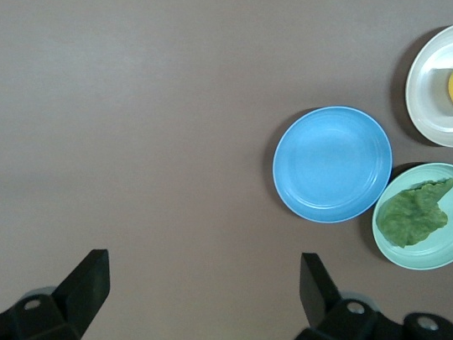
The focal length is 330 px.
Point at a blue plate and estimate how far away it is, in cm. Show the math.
Position in the image: (334, 156)
Edges: (273, 164), (391, 164)
Span in the image = 391 - 273 = 118 px
Physical span ≈ 19.2 cm
Distance from the camera = focal length × physical span / span in the image = 330 × 19.2 / 118 = 53.7 cm
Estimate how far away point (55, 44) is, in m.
0.504
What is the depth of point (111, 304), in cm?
60.0
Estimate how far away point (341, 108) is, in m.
0.513
